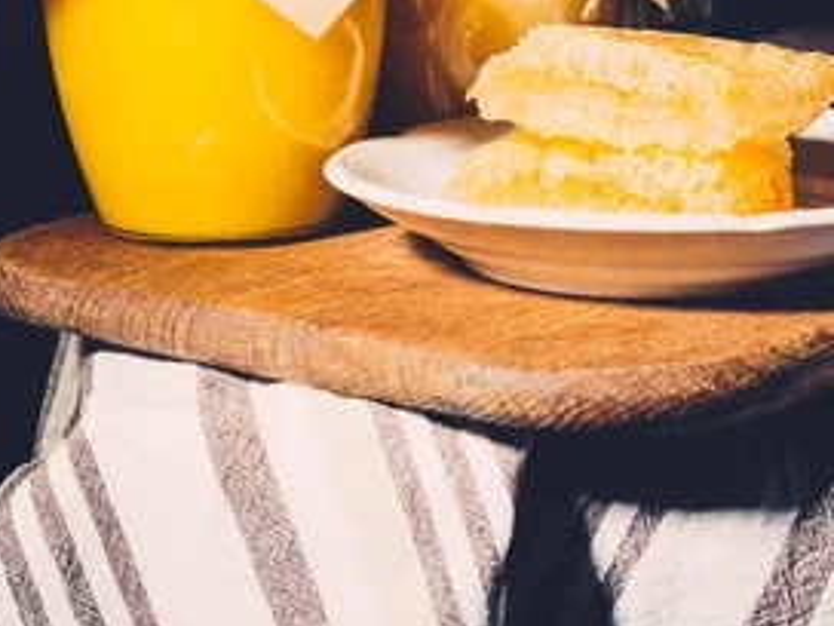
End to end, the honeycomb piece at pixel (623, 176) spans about 94 mm.
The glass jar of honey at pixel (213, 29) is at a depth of 989 mm.
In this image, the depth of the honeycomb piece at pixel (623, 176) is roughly 955 mm.
